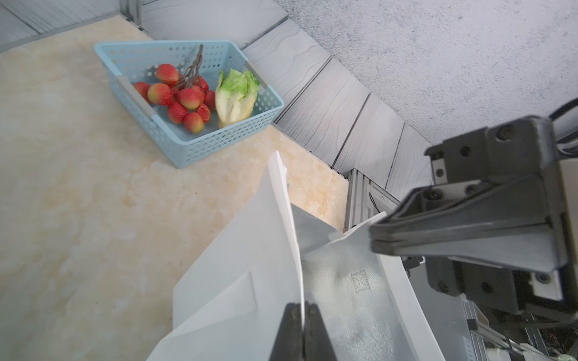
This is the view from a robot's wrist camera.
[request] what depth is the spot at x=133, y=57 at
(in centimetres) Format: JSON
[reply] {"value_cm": 39.4}
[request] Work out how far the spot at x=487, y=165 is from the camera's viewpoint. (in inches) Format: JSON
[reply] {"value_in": 4.7}
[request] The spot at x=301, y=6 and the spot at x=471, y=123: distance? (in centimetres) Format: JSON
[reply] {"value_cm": 49.6}
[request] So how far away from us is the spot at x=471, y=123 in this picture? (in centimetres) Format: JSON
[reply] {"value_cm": 53.1}
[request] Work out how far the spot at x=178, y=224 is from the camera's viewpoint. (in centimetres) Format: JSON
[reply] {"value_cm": 35.0}
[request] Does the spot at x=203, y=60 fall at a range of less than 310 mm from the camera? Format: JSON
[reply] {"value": false}
